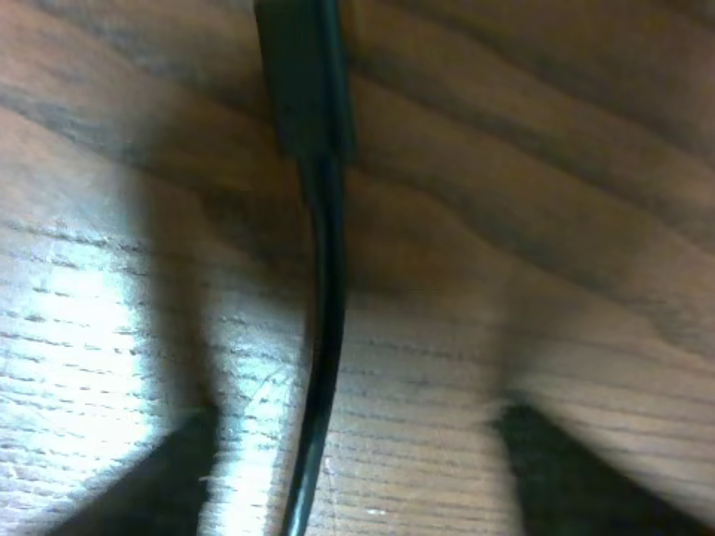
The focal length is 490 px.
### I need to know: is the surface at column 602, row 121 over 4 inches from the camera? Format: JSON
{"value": false}

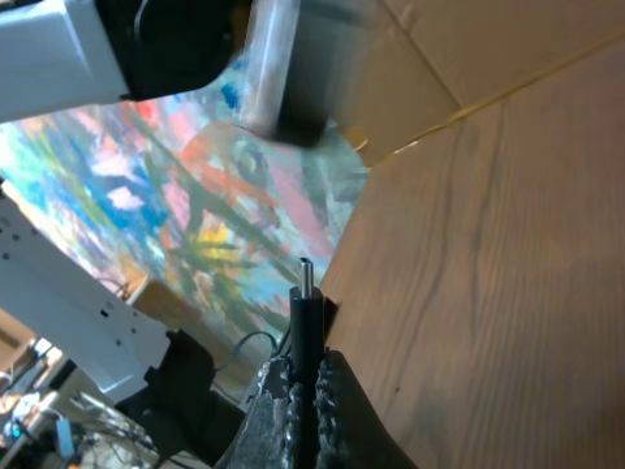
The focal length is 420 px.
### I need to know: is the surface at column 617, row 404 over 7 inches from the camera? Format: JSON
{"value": true}

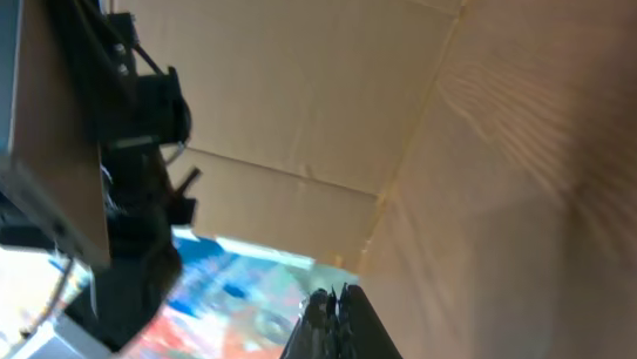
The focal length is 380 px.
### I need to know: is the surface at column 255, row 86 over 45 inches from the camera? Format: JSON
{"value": false}

